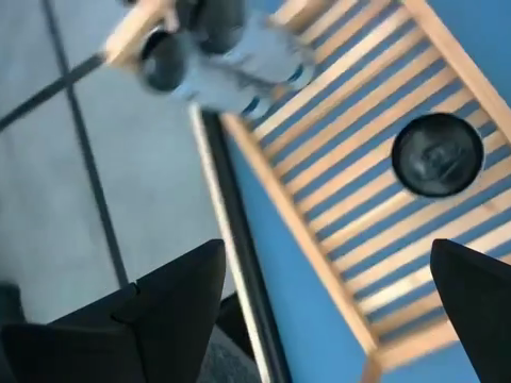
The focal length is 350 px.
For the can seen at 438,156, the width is 5.4 centimetres.
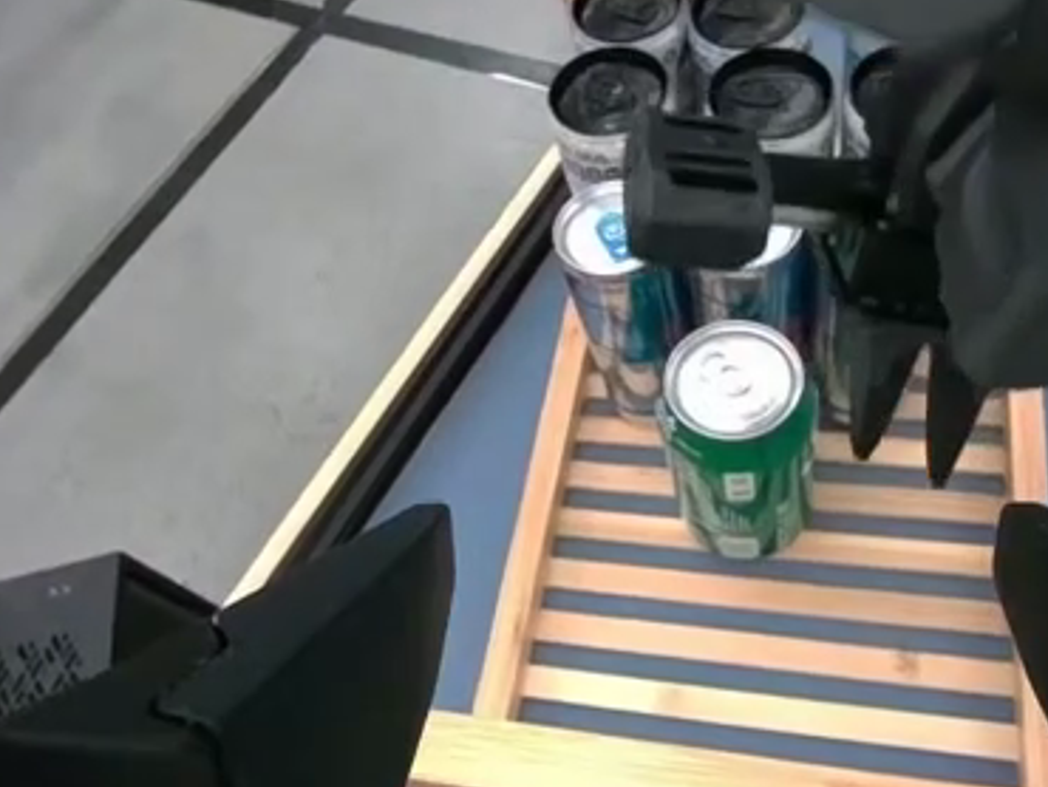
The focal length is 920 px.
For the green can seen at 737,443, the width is 6.1 centimetres.
